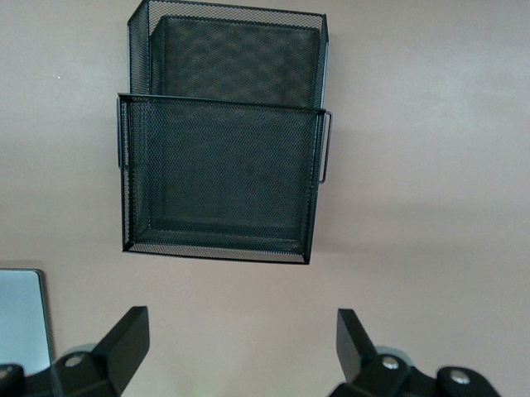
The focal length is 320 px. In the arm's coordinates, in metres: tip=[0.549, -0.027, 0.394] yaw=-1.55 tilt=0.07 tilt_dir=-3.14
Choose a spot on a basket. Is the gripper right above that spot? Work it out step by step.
Basket: at (224, 121)
Spot straight below the gripper: (258, 193)
Offset right in the image ≈ -0.056 m
Offset up in the image ≈ 0.119 m
Image right, in the arm's axes = (cos(yaw), sin(yaw)) = (cos(-1.55), sin(-1.55)) = (0.021, -1.000)
Image up, in the arm's axes = (-sin(yaw), cos(yaw)) = (1.000, 0.021)
Move = offset right * image right + offset up * image up = -0.056 * (0.021, -1.000) + 0.119 * (1.000, 0.021) = (0.118, 0.058) m
Goal = tip + move = (0.549, -0.027) + (0.118, 0.058) = (0.667, 0.031) m
Distance to move = sqrt(0.118^2 + 0.058^2) = 0.131 m
Lined up (within 0.02 m)? 0.131 >= 0.02, so no
